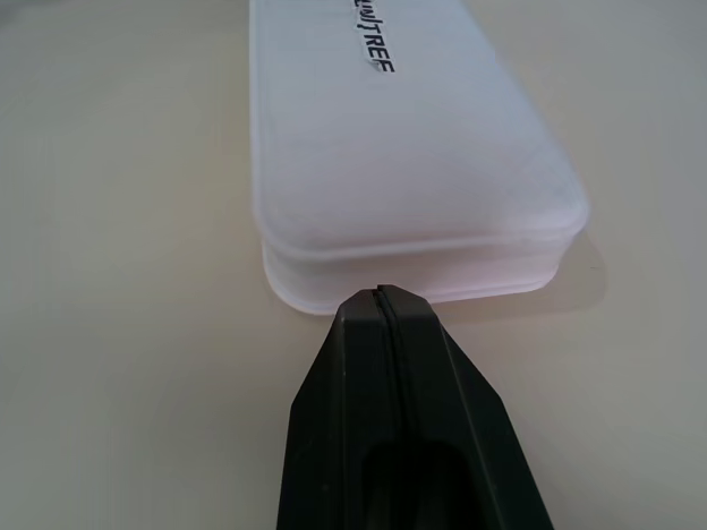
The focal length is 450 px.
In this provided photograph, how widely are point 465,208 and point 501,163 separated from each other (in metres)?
0.019

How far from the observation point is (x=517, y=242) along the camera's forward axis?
10.5cm

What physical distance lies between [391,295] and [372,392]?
0.088 ft

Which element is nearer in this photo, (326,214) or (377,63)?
(326,214)

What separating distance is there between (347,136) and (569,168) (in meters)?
0.056

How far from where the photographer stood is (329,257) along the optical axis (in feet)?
0.311

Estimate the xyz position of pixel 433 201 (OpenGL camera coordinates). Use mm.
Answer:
(18, 14, -101)

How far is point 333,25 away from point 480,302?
0.330 feet

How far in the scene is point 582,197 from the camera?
111mm

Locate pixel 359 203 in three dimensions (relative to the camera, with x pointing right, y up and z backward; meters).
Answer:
(0.001, 0.014, -0.099)

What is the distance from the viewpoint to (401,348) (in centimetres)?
6.7

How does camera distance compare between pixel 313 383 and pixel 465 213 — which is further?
pixel 465 213

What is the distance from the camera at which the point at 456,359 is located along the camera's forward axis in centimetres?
6.8

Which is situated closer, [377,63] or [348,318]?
[348,318]

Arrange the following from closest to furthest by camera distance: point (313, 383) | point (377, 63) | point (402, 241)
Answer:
1. point (313, 383)
2. point (402, 241)
3. point (377, 63)

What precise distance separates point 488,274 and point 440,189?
26mm

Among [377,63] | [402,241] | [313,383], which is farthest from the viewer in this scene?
[377,63]

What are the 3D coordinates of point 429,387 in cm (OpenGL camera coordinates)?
(1.0, -1.7, -6.2)

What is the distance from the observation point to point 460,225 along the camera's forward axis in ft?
0.323

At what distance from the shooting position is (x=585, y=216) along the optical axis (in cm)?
11.0

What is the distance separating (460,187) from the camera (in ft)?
0.341

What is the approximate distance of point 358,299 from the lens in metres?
0.084
